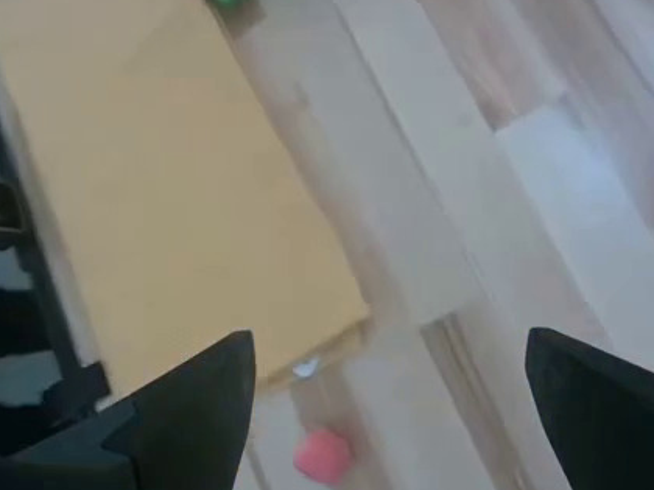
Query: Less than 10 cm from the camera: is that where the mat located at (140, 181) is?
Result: Nope
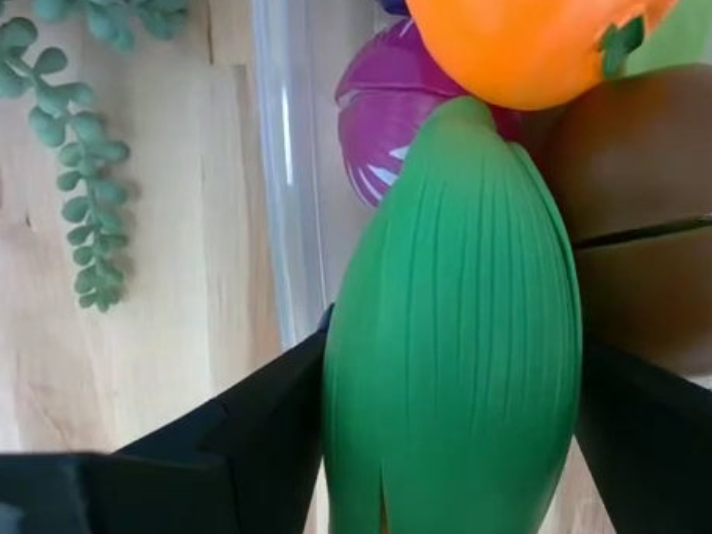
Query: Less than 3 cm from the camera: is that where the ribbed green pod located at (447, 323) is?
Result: Nope
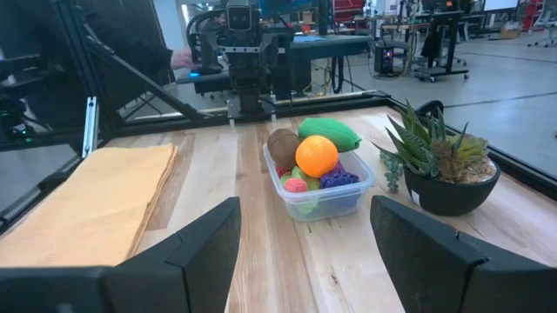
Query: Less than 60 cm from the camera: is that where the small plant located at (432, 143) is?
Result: Yep
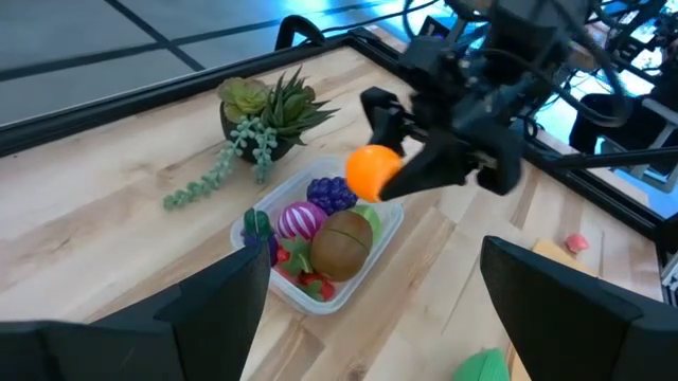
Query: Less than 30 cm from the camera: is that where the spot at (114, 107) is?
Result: Nope
